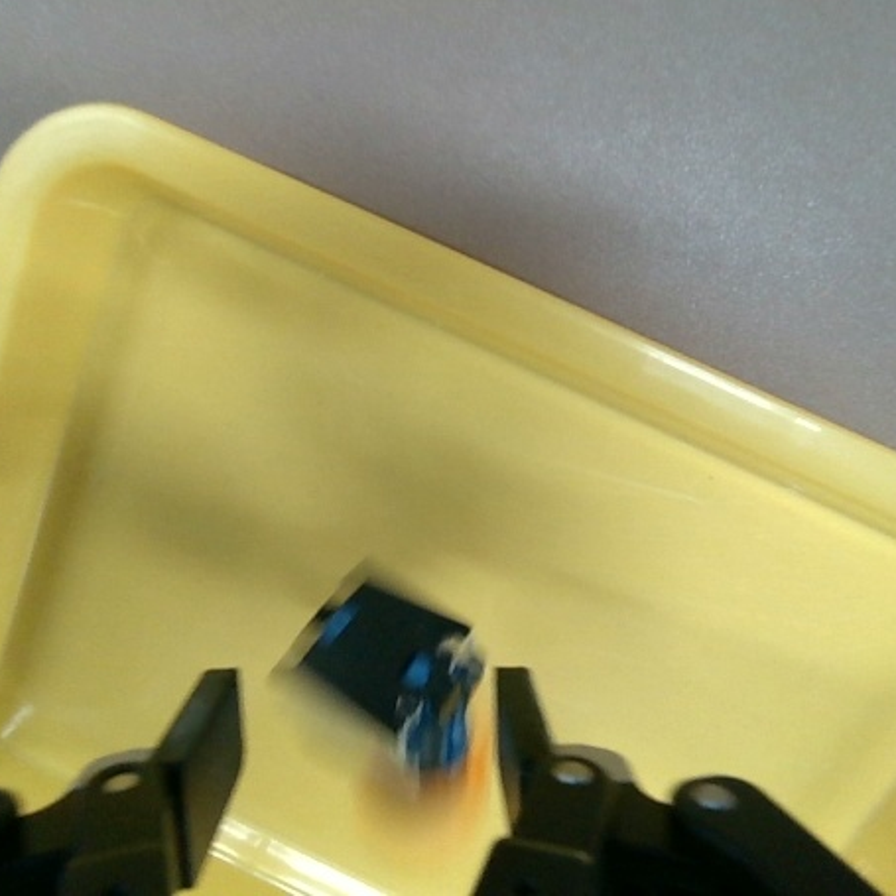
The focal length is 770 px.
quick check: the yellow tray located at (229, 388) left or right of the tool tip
left
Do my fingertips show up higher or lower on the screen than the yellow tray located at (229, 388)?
Lower.
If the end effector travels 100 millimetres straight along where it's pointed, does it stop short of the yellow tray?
No.
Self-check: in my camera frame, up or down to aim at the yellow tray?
up
